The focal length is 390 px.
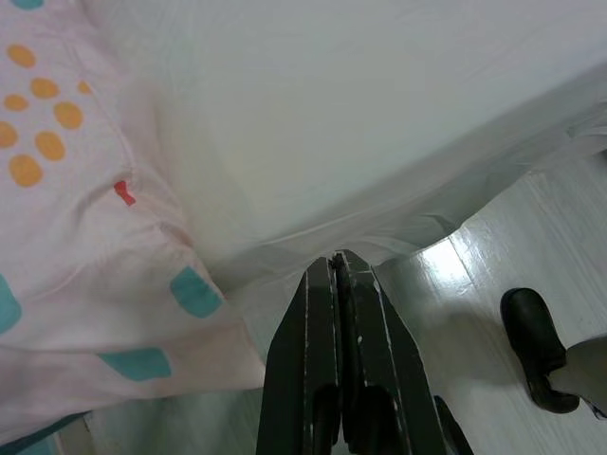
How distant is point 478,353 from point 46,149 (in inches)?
25.53

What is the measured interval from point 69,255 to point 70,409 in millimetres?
113

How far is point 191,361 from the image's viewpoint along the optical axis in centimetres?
25.0

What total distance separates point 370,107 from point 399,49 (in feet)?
0.155

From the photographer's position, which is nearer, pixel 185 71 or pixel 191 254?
pixel 191 254

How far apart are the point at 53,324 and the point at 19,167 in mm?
89

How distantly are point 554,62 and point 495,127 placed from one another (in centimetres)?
5.5

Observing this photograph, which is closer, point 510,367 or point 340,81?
point 340,81

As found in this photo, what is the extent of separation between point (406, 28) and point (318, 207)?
142mm

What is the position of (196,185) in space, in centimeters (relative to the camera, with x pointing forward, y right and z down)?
(27.4, -7.9, -3.0)

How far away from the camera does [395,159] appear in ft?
0.855

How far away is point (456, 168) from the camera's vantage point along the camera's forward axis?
0.922 ft

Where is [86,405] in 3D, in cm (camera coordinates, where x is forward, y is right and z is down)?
(25.1, -14.6, 11.8)

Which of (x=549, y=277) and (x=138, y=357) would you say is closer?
(x=138, y=357)

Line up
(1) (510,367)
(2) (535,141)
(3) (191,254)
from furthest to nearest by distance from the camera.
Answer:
(1) (510,367)
(2) (535,141)
(3) (191,254)

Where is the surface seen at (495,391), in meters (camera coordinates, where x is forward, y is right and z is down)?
(0.605, 0.298, 0.262)

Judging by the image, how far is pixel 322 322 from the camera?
0.253ft

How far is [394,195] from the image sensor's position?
28.1cm

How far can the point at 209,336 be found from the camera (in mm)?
243

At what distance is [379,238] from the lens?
0.350m

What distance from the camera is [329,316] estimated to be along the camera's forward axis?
0.079m

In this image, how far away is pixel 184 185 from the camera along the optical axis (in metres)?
0.274

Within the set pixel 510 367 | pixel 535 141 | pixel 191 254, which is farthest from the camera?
pixel 510 367
